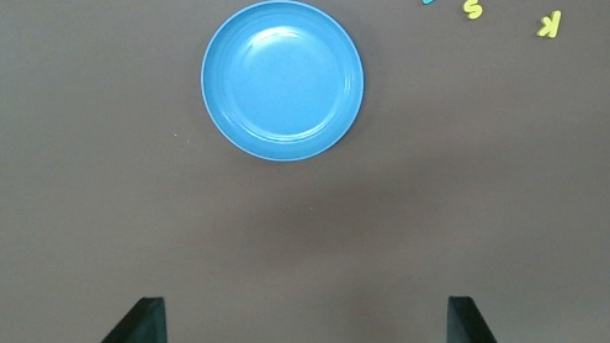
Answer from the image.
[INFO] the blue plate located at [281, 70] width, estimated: 19.8 centimeters.
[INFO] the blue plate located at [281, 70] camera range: 59.7 centimeters.
